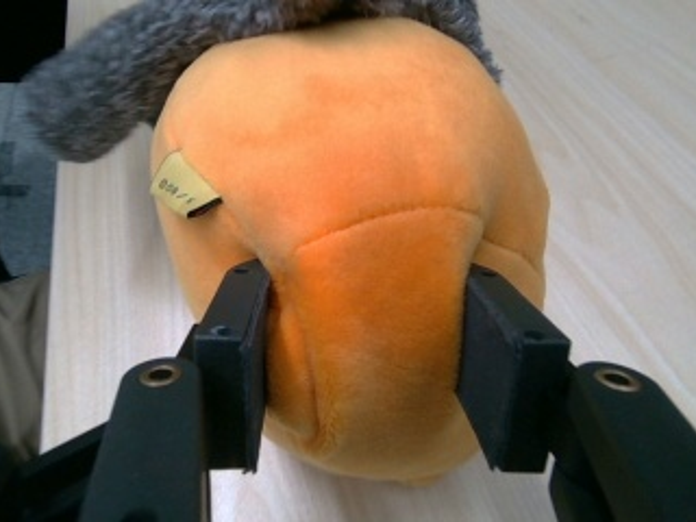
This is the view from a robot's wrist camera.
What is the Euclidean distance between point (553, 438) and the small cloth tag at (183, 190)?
7.7 cm

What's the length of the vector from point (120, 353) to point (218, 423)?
13.7 cm

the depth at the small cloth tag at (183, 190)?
9.2 cm

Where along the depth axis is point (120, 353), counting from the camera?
18.5 cm

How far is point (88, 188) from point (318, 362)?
21.3 cm

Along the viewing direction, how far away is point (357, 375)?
8.3 cm

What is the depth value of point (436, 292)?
8.5 cm

